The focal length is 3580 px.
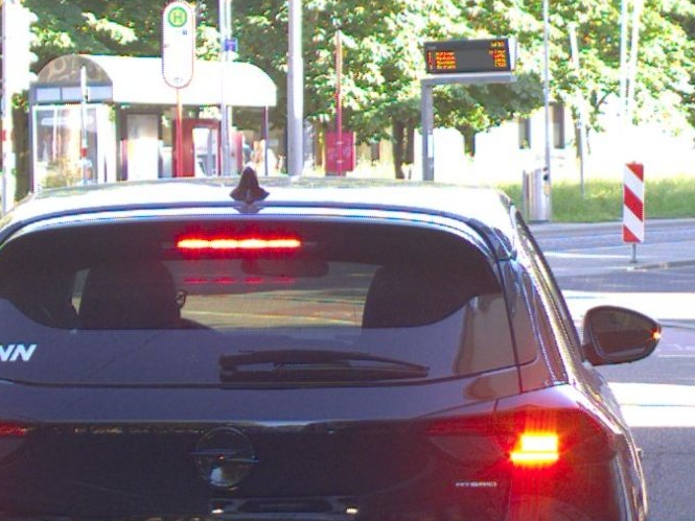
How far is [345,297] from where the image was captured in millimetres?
7315

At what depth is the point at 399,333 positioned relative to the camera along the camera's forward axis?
7.23 metres

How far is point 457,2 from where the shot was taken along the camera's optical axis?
75966mm

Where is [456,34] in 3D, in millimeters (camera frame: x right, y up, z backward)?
(2333, 4803, -76786)

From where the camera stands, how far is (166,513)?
6.98m

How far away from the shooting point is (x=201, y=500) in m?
7.03

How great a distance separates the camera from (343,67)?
76254 millimetres

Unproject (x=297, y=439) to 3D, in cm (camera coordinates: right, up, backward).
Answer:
(-10, -35, -699)

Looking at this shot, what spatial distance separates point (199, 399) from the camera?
699cm

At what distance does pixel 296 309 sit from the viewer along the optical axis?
287 inches

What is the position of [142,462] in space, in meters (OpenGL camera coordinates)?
(-0.40, -0.39, -6.98)

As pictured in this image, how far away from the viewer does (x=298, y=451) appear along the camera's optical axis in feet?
22.8
